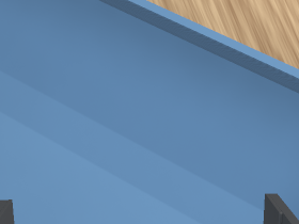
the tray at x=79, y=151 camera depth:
235 mm
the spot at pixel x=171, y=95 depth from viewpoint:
226 mm
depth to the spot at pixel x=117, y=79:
231 mm
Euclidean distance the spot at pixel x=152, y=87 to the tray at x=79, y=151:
58 mm
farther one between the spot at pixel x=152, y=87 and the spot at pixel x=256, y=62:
the spot at pixel x=152, y=87
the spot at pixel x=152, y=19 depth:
210 mm
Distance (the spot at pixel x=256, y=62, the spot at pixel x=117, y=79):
84 mm
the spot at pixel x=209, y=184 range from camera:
221 mm
